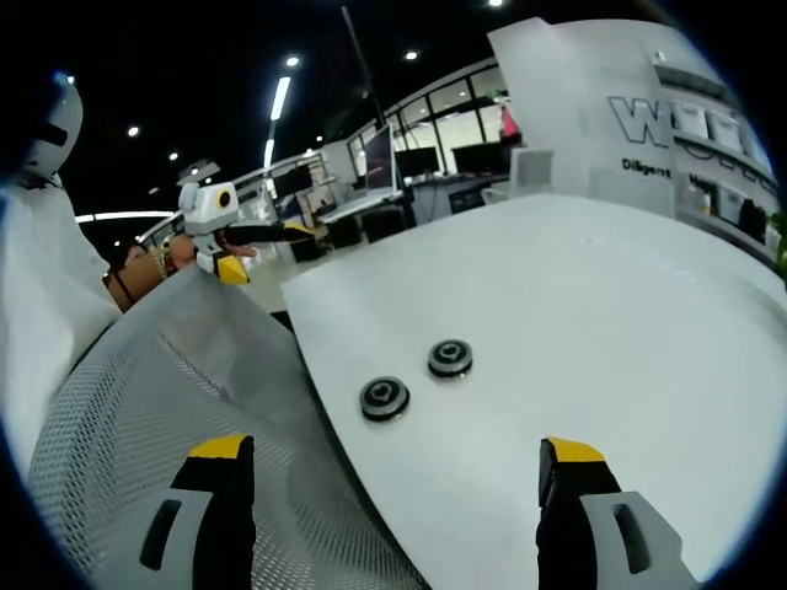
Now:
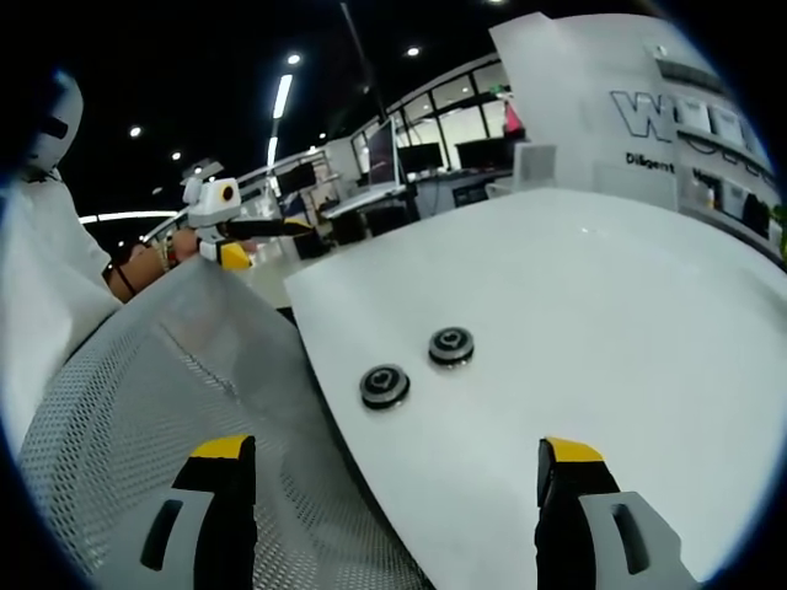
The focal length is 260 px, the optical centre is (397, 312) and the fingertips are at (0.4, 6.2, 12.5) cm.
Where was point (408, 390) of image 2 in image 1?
[408, 402]
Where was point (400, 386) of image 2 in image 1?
[400, 399]
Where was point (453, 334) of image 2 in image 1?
[452, 347]
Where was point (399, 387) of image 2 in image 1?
[399, 400]
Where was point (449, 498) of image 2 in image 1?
[449, 506]
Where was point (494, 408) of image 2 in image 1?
[493, 419]
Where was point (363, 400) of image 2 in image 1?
[363, 412]
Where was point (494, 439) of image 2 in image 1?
[493, 449]
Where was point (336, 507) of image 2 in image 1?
[336, 518]
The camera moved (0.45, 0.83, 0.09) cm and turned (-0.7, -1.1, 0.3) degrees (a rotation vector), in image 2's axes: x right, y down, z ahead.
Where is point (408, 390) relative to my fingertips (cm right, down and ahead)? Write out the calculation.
Same point in image 1: (408, 402)
Lens distortion: small
Corrected for the turn = (408, 402) rotated by (0.7, 1.1, -0.3) degrees = (413, 398)
Disparity in y = 398 - 390 = 8 px, too small to triangulate
Estimated depth ≈ 21.2 cm
Right of the camera ≈ 0.9 cm
Down from the camera ≈ 6.6 cm
From the fingertips = (right, down, depth) - fingertips = (0.9, 6.6, 21.2) - (0.4, 6.2, 12.5) = (0.5, 0.4, 8.7) cm
Between the fingers? no
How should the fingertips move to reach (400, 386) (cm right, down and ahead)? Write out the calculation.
Same point in image 1: (400, 399)
Lens distortion: small
Corrected for the turn = (400, 399) rotated by (0.7, 1.1, -0.3) degrees = (405, 395)
Disparity in y = 395 - 386 = 9 px, too small to triangulate
Estimated depth ≈ 20.7 cm
Right of the camera ≈ 0.3 cm
Down from the camera ≈ 6.1 cm
From the fingertips = (right, down, depth) - fingertips = (0.3, 6.1, 20.7) - (0.4, 6.2, 12.5) = (-0.1, -0.1, 8.2) cm
Between the fingers? no
